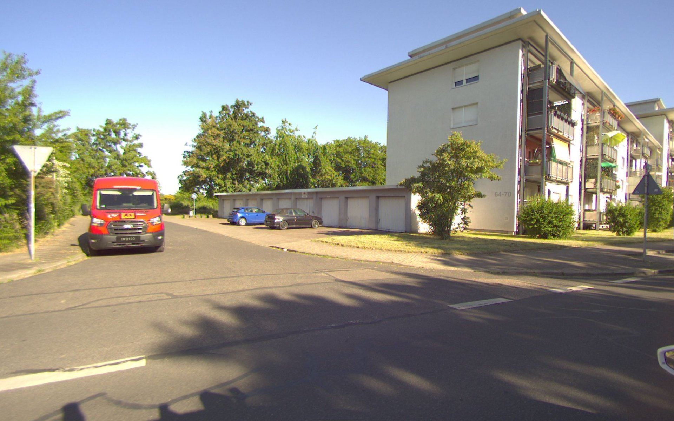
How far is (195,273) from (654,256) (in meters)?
15.6

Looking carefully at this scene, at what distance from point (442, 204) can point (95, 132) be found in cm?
4030

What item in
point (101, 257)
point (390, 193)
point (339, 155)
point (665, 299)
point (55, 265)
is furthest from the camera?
point (339, 155)

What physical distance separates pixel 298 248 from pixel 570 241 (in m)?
11.7

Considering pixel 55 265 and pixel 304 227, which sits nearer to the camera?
pixel 55 265

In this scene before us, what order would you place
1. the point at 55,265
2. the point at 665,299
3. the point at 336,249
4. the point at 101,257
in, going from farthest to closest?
1. the point at 336,249
2. the point at 101,257
3. the point at 55,265
4. the point at 665,299

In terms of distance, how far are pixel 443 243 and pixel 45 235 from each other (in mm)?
15353

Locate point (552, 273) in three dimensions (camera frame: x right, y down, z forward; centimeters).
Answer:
(568, 155, 924)

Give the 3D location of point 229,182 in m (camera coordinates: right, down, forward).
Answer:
(-13.71, -3.60, 43.18)

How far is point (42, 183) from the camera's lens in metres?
16.5

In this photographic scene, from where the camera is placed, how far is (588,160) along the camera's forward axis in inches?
1196

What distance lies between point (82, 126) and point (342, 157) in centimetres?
4029

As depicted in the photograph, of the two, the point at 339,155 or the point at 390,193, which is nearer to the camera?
the point at 390,193

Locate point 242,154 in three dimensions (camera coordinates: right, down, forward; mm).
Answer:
(-11526, -6617, 40828)

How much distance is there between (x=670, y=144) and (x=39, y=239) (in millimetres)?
83127

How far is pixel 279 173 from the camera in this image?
142 ft

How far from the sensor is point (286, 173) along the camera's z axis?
4225 cm

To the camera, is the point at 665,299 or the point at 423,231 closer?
the point at 665,299

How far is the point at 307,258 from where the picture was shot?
9.95 metres

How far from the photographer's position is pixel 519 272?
9.15 metres

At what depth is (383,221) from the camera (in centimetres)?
2201

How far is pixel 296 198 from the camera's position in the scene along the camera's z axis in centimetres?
2909

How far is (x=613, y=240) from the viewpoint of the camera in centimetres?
1667
